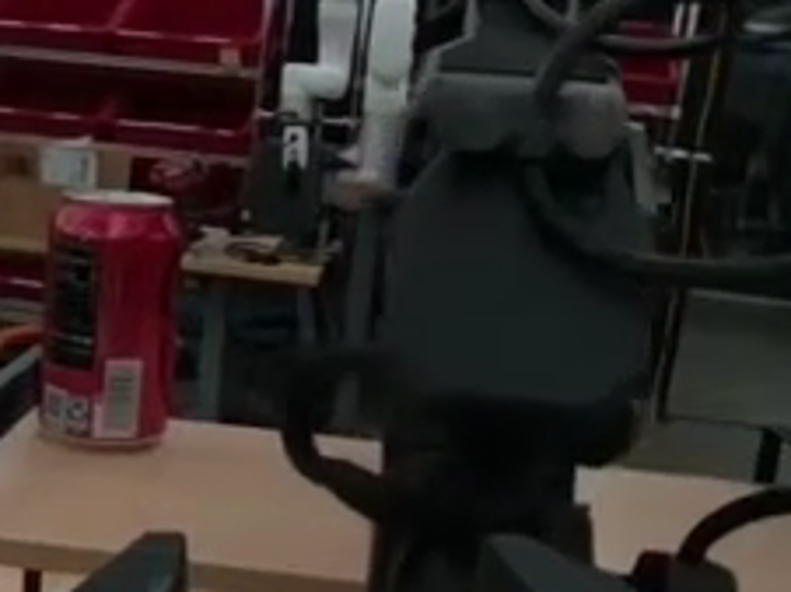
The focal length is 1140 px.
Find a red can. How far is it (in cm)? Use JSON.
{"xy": [117, 243], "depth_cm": 53.9}
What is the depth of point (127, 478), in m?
0.525
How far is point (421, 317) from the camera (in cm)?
25.4
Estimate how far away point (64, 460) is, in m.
0.543
